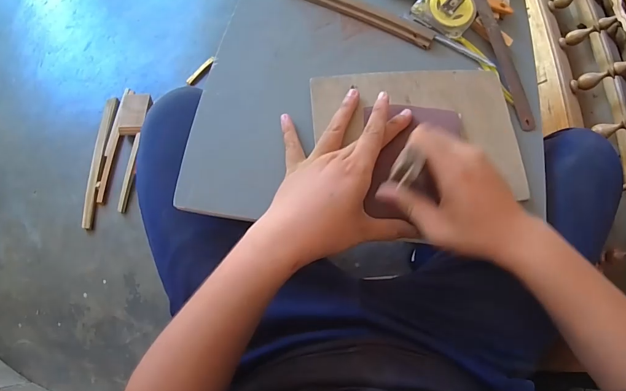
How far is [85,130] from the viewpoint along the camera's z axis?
0.905 metres

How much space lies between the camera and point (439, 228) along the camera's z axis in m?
0.292

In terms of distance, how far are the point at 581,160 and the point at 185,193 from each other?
1.496 feet

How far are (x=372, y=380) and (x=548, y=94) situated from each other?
0.597m

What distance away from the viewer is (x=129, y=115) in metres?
0.878

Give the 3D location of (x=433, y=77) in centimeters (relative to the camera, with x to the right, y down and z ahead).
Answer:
(12.8, -13.0, 38.5)

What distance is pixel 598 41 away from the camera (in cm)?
57.3

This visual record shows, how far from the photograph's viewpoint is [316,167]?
32.1 cm

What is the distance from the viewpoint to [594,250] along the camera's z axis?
350 mm

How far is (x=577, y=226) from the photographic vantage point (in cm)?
35.5

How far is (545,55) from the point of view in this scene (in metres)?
0.602

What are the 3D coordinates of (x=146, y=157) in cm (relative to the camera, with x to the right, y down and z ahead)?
(-21.8, -4.7, 45.5)

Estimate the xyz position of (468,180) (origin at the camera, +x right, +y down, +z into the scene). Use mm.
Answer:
(118, -12, 271)

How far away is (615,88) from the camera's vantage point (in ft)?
1.769
